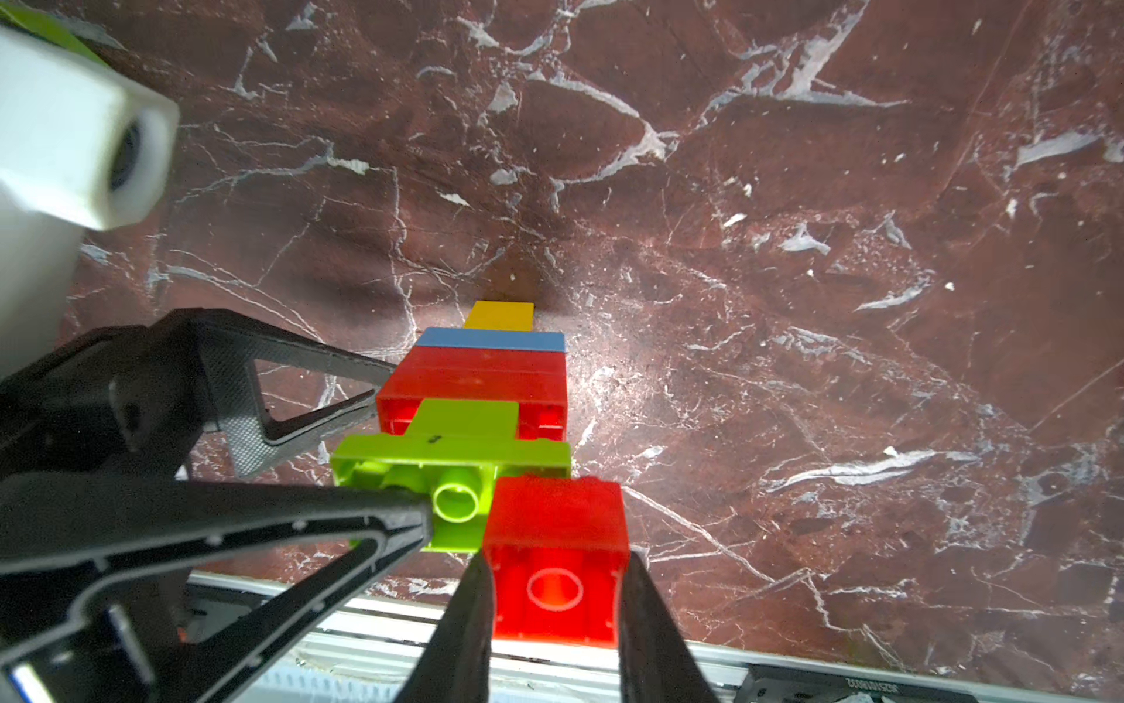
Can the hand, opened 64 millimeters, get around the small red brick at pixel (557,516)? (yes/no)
yes
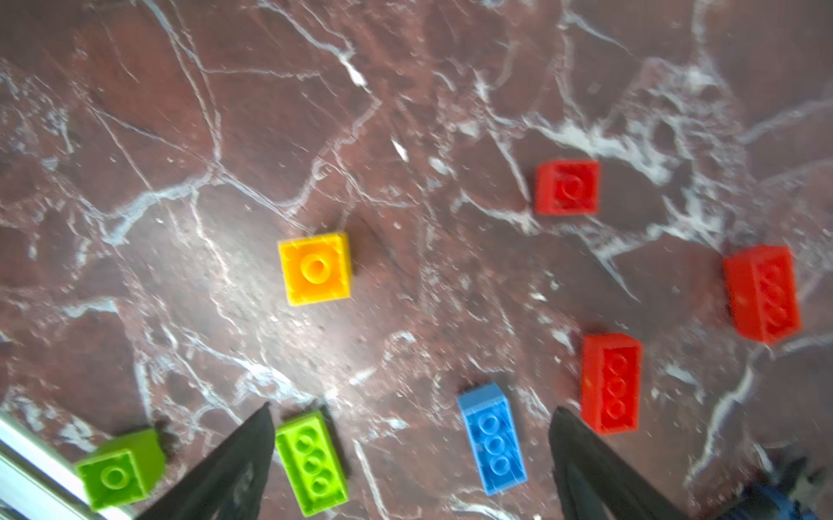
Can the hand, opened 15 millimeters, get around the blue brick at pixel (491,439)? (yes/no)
no
